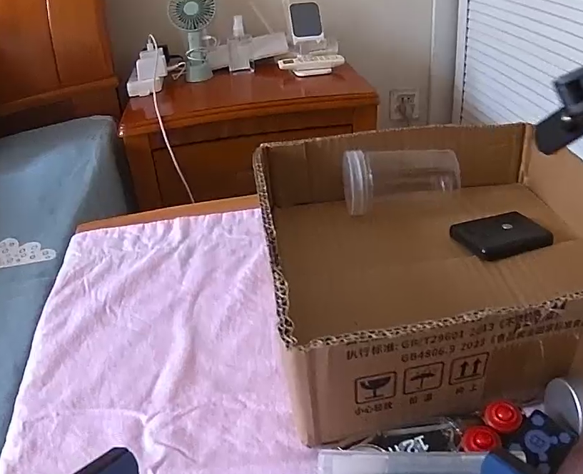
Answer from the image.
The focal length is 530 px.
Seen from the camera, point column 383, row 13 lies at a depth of 1265 mm.
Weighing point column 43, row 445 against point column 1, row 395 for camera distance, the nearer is point column 43, row 445.
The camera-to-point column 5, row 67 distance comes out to 975 mm.
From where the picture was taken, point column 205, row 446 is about 271 mm away.
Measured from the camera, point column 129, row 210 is 984 mm away.
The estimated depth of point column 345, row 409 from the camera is 246 mm.
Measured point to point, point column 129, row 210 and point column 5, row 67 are 438 mm apart.
